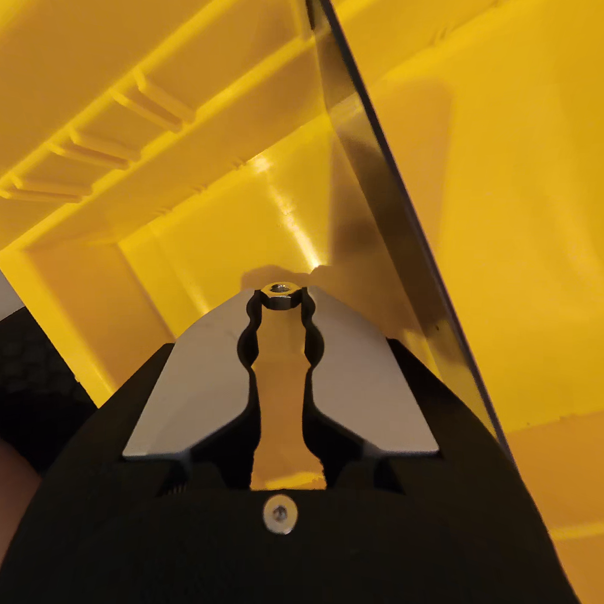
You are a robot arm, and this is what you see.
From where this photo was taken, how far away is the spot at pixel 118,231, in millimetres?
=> 146
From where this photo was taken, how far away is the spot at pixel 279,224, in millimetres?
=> 150
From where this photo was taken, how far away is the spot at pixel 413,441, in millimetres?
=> 67
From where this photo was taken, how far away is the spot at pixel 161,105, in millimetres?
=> 81
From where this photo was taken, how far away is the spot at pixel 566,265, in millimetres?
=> 140
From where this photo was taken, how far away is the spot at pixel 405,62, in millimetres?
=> 126
